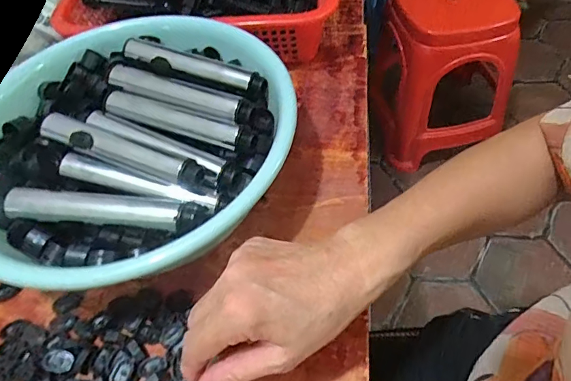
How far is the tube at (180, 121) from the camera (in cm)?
42.2
